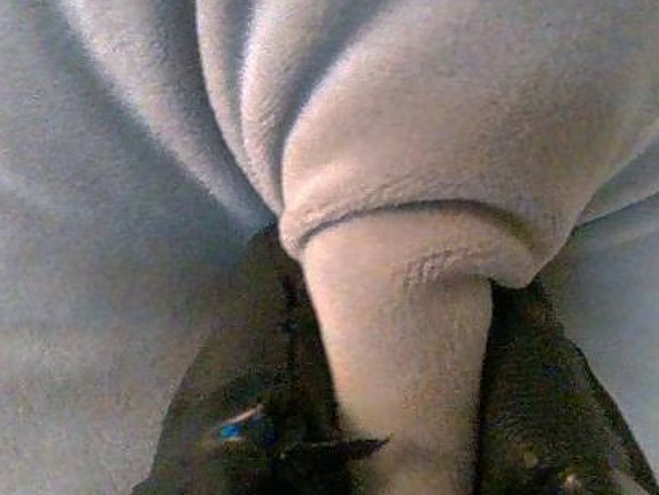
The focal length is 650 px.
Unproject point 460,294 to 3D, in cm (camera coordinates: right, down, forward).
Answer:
(1.3, 0.5, 6.4)

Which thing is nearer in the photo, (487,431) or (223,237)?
(487,431)

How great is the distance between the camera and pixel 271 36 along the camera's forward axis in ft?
0.207

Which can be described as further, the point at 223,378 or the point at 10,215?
the point at 10,215

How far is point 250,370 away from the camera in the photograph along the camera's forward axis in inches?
2.51

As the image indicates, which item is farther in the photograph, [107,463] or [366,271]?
[107,463]

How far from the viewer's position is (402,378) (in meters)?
0.064

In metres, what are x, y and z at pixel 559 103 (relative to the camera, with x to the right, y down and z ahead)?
(0.021, -0.013, 0.060)

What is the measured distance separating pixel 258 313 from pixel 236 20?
3.0 centimetres

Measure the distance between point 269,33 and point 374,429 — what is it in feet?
0.131

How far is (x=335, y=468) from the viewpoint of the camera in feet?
0.207

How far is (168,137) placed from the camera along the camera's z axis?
8.1 centimetres

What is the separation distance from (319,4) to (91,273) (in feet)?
0.184

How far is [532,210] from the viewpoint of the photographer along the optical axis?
64 mm

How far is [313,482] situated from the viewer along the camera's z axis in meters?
0.062

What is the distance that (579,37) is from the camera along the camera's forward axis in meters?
0.058

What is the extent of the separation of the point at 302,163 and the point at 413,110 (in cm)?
1.3

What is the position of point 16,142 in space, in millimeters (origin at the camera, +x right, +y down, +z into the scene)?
(-41, -14, 85)

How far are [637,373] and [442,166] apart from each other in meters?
0.076

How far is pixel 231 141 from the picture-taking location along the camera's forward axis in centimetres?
7.3
